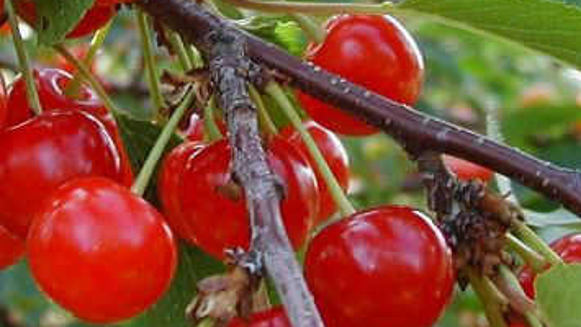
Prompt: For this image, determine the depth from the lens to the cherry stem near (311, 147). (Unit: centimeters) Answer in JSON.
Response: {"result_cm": 24.5}

